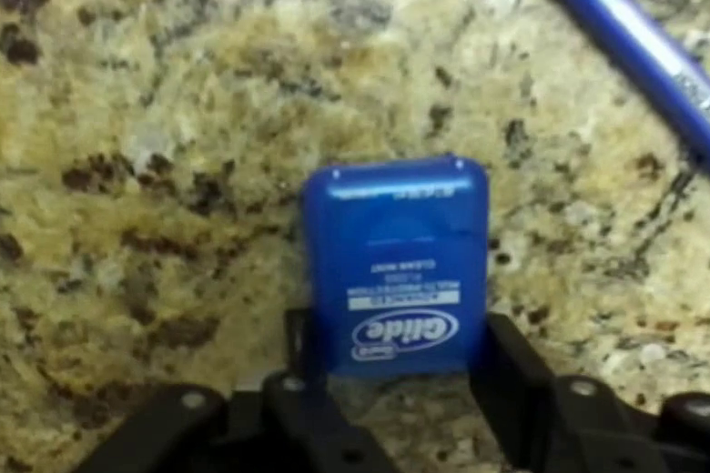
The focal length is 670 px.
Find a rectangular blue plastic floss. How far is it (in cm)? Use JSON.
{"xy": [398, 251], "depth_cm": 14.8}
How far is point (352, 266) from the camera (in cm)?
14.9
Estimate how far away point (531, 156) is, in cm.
16.2
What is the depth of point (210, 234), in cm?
16.6
